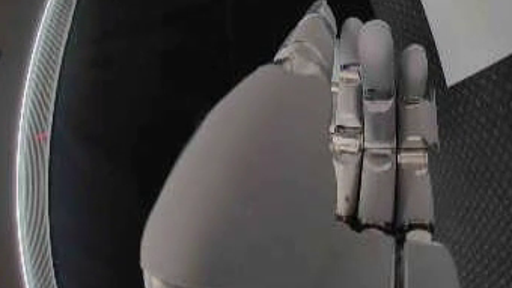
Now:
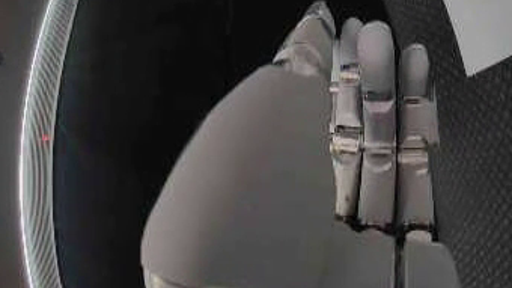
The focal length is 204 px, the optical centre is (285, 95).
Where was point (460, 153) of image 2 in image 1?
[440, 153]
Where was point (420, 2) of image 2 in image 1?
[406, 14]
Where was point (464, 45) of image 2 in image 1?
[442, 56]
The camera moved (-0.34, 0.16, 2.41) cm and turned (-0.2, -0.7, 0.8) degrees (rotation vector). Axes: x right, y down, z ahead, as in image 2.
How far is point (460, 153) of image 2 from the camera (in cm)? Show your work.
In image 1: (440, 153)
Lens distortion: too large to triangulate
Estimated depth ≈ 16.9 cm
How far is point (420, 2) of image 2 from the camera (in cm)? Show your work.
In image 1: (406, 14)
Lens distortion: too large to triangulate
Estimated depth ≈ 20.1 cm
